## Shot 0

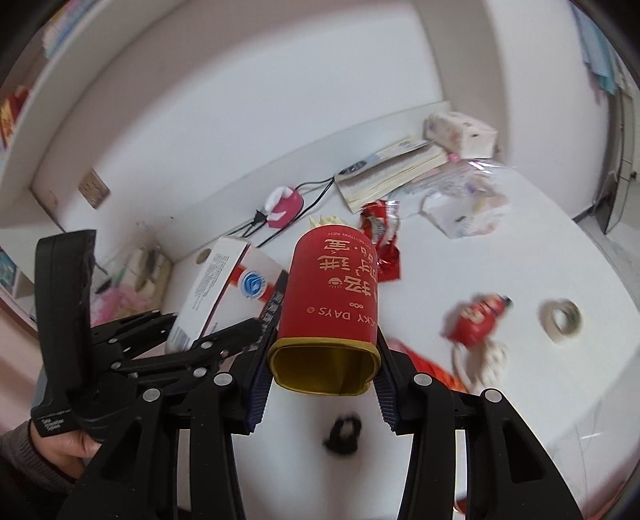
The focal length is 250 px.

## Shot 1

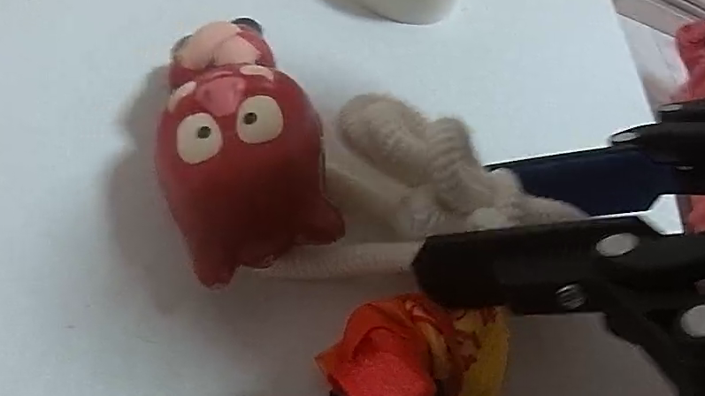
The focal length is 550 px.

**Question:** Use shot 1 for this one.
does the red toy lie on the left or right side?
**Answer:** left

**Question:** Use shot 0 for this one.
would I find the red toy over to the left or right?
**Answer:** right

